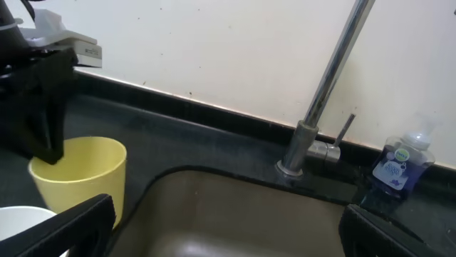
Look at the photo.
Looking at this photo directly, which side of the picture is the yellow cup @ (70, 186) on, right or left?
left
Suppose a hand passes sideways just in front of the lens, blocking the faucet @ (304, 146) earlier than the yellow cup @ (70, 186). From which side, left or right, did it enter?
right
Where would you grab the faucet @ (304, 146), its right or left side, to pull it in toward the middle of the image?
left
